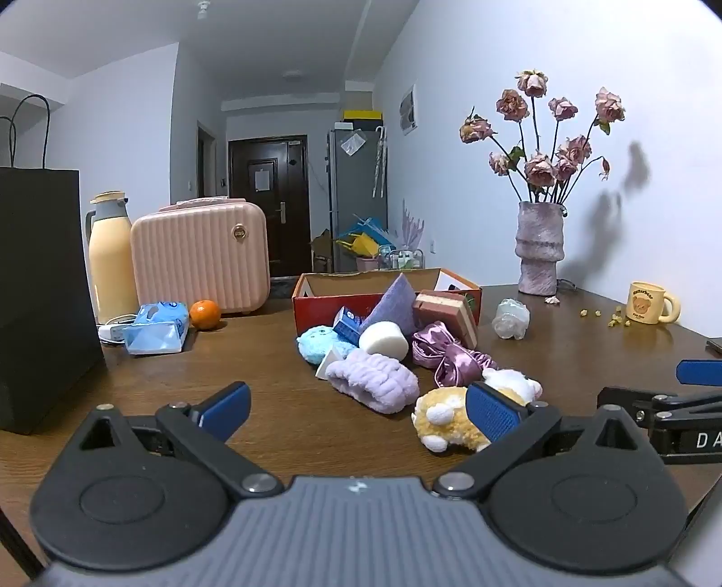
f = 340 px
Find the distance between the point at (356, 192) and the camera. [meters] Roughly is fine. Reply in plain English.
Roughly 3.20 m.

From where the camera is, is the point at (230, 356) the more distant one compared to the point at (260, 163)?
no

What's the distance between the point at (312, 268) and the point at (615, 337), in meters? Roughly is fine. Reply in plain English.
Best guess: 4.74 m.

I need to know: is the point at (312, 268) nearer the camera than the point at (615, 337) is?
no

Depth reading at the point at (571, 350), in meters? Roughly is fine. Reply in plain English.
I'd say 0.46 m.

Would you say the point at (500, 108) sits under 0.9 m away from the camera?
yes

Determine the distance from the point at (356, 192) to the point at (230, 356). [meters] Roughly is fine. Reply in plain English.
That's roughly 2.95 m.

how far is the point at (571, 350) from the point at (500, 108) in real life
[meters] Roughly is fine. Reply in plain English.
Roughly 0.52 m.

